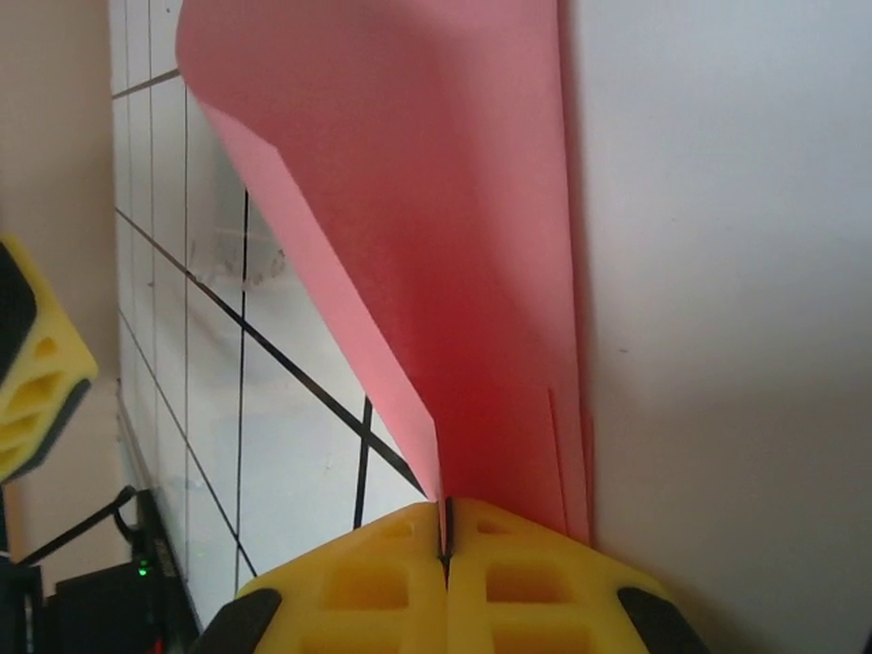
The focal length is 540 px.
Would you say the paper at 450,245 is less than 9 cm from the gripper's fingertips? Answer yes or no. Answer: Yes
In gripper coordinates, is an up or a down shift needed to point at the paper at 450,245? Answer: Up
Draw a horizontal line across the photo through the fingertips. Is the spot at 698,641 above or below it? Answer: Below
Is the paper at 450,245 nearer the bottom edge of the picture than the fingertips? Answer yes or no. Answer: No
